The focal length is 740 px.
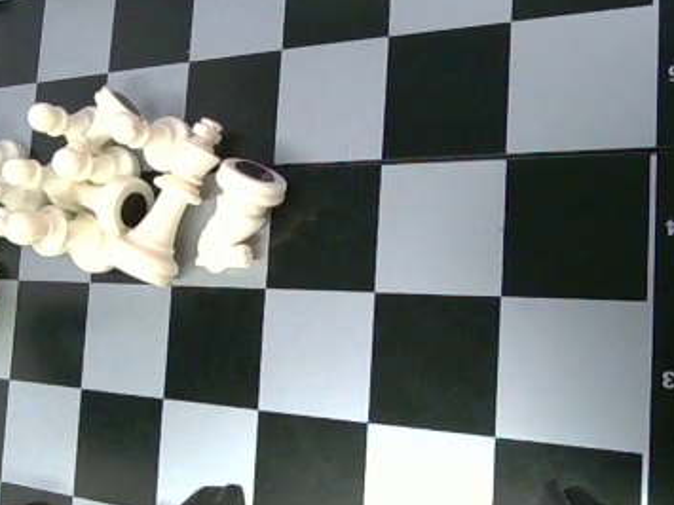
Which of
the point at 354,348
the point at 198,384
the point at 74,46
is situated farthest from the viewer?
the point at 74,46

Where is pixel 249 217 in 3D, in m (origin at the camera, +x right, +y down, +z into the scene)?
(-0.022, -0.009, 0.190)

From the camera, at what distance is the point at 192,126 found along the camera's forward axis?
214mm

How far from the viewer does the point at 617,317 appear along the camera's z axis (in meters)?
0.15

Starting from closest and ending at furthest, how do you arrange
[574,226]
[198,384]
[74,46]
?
[574,226] → [198,384] → [74,46]

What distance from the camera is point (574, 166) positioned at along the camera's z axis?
0.16 meters

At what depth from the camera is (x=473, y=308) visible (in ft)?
0.56

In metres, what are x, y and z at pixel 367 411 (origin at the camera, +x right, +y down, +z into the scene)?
(0.008, 0.038, 0.179)

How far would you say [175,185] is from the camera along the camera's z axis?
200mm

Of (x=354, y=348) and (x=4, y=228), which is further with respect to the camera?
(x=4, y=228)

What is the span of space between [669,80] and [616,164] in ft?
0.07

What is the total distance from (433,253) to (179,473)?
0.09 m

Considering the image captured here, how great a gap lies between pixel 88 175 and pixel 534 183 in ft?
0.40

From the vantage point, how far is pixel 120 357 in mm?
218

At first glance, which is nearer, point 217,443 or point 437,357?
point 437,357

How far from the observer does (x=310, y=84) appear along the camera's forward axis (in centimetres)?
19.7

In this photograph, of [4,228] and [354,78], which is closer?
[354,78]

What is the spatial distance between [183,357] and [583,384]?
0.11 metres

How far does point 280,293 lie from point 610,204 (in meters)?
0.09

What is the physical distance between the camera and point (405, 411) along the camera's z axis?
174mm

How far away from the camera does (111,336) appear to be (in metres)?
0.22

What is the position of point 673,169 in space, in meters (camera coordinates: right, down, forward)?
(0.071, -0.017, 0.152)

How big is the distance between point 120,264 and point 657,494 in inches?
5.49
